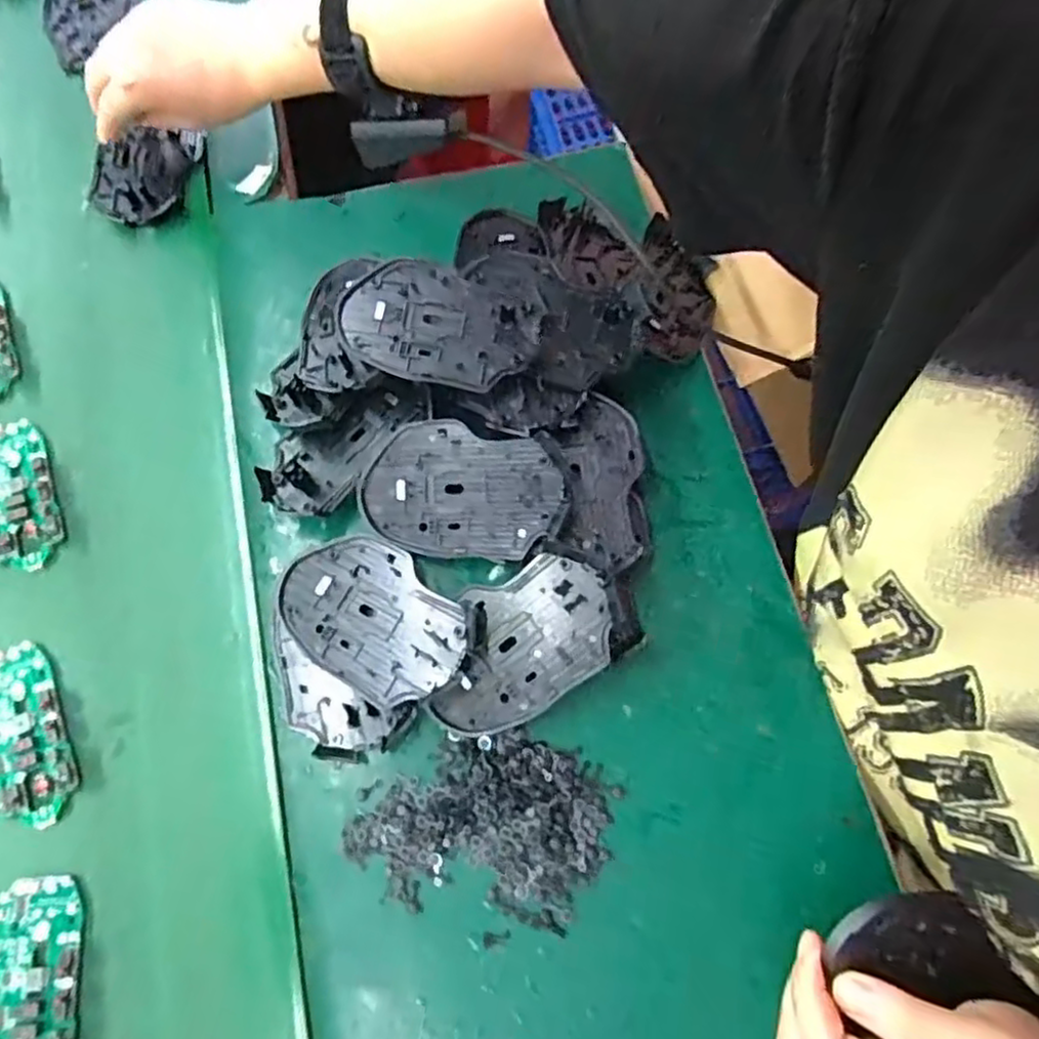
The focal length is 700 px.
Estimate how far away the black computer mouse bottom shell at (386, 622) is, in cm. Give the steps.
Opposite edges: (305, 554), (442, 688)
Physical size ~ 10.6 cm
Size in pixels = sqrt((442 - 305)**2 + (688 - 554)**2) = 192 px
Distance = focal length * physical size / size in pixels = 700 * 10.6 / 192 = 38.6 cm
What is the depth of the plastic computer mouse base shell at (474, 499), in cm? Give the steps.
Opposite edges: (356, 491), (566, 491)
Physical size ~ 12.0 cm
Size in pixels = 566 - 356 = 210 px
Distance = focal length * physical size / size in pixels = 700 * 12.0 / 210 = 40.0 cm
